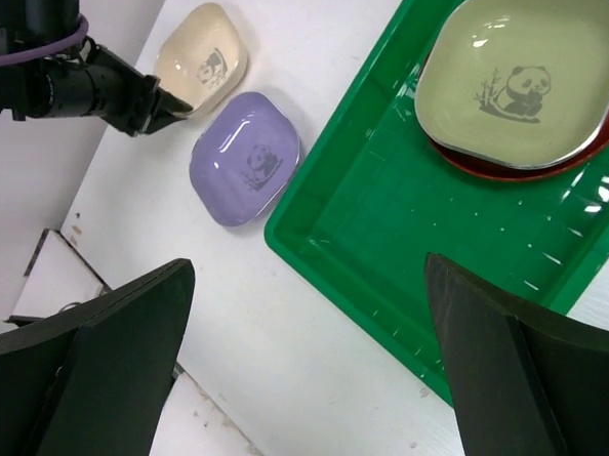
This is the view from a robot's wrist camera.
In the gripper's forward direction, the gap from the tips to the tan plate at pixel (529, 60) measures 224mm.
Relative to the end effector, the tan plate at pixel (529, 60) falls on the right.
